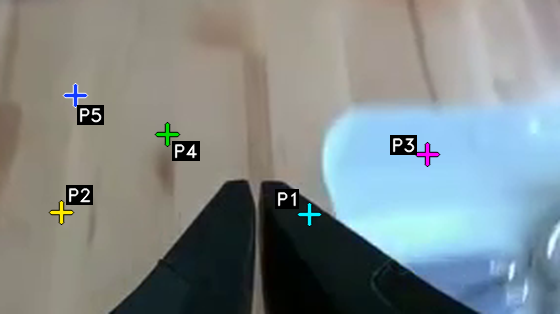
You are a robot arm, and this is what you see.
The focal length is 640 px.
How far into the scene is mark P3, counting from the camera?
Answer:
24 centimetres.
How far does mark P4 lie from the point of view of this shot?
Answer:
27 centimetres.
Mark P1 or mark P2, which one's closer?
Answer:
Mark P1.
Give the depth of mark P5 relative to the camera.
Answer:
26 centimetres.
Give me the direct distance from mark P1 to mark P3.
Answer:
16 centimetres.
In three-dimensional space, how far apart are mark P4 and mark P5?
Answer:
4 centimetres.
